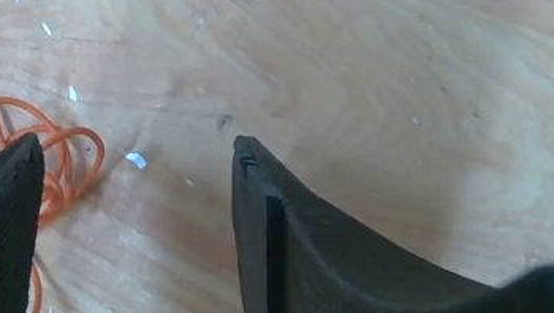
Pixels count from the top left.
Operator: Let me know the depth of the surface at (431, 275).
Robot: 8.2 cm
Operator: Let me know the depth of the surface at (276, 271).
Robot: 9.7 cm
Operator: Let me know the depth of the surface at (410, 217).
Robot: 16.5 cm
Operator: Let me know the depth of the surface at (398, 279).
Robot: 7.9 cm
